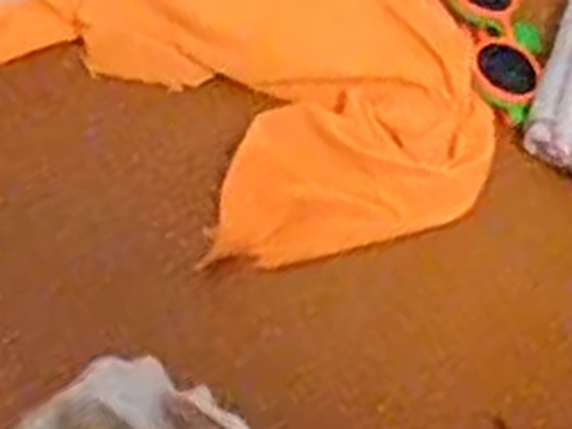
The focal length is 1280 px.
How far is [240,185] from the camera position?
66.1 centimetres

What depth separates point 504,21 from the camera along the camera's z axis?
699 millimetres

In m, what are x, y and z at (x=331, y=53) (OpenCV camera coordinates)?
(0.025, -0.086, 0.681)

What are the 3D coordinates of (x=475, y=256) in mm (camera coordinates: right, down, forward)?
(94, 21, 635)

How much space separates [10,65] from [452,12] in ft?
0.796

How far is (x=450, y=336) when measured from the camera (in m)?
0.632

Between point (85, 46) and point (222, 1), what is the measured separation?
78 millimetres

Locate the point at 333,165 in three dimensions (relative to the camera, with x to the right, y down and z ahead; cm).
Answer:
(2.5, -2.5, 66.2)

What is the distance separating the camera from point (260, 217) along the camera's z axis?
0.655 m

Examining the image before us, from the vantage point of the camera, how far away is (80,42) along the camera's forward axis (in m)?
0.701

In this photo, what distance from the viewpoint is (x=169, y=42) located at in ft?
2.282

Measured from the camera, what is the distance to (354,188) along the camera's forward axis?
0.657 metres

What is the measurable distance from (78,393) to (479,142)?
24.3cm

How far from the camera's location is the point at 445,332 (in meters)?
0.634

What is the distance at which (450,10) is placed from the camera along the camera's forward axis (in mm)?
710
